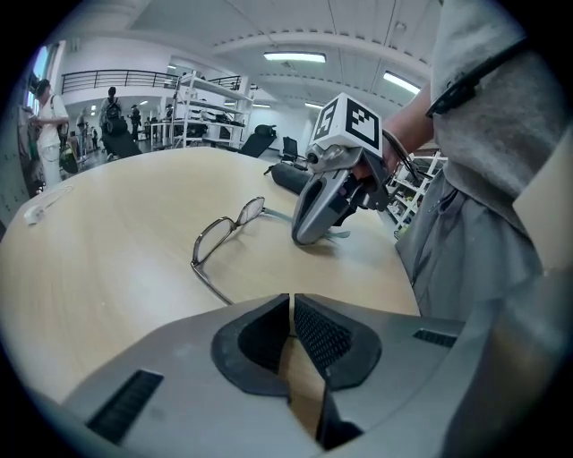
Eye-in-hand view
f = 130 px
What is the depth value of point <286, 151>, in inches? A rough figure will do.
Roughly 115 in.
